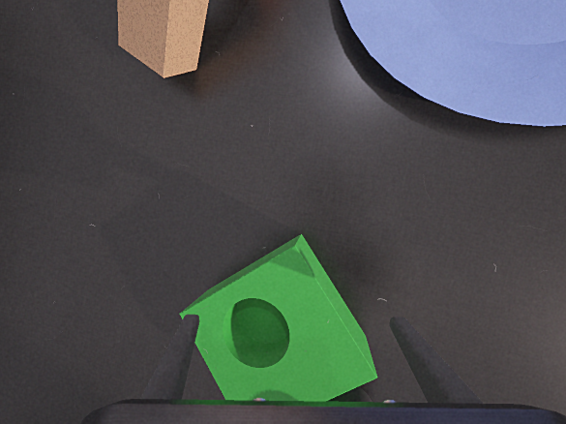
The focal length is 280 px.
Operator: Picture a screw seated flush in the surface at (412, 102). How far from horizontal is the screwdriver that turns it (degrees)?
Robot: 90
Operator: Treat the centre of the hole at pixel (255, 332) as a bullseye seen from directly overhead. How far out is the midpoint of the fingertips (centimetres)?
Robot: 3
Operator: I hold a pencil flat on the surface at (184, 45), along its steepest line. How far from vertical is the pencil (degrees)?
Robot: 0
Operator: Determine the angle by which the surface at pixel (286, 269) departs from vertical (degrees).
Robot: 90
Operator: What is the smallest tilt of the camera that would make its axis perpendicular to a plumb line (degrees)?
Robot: 81
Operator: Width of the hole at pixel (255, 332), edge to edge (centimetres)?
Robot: 4
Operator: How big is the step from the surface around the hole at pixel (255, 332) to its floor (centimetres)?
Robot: 3
